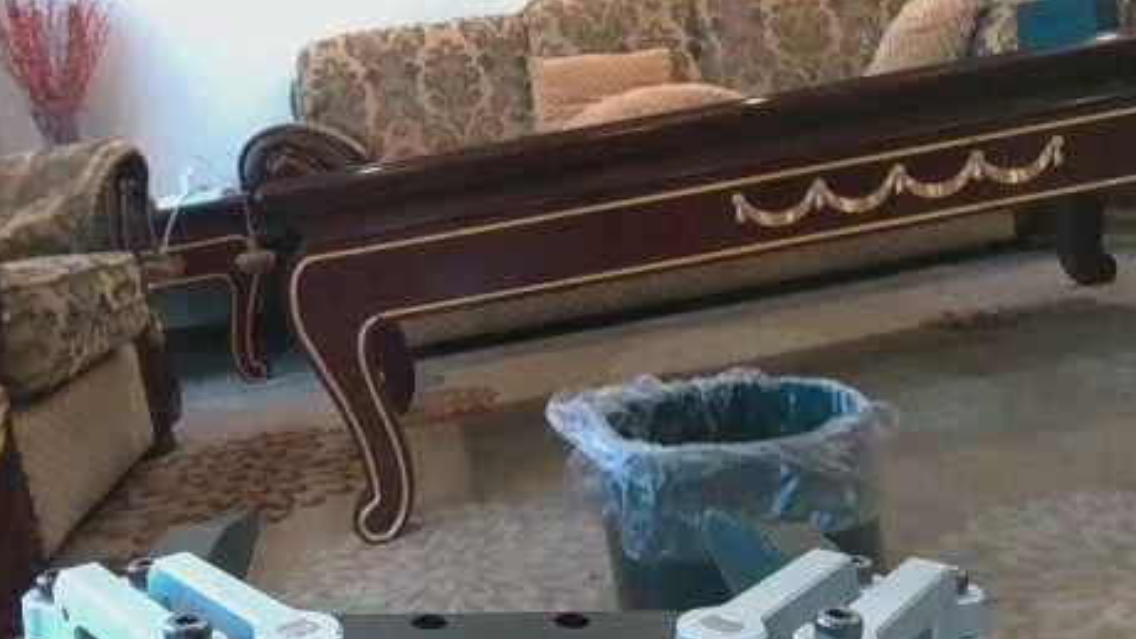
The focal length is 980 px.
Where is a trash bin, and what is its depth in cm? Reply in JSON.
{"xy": [658, 479], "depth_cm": 71.0}
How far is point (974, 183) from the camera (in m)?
1.320
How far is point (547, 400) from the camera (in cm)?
195.6
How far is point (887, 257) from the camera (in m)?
2.546
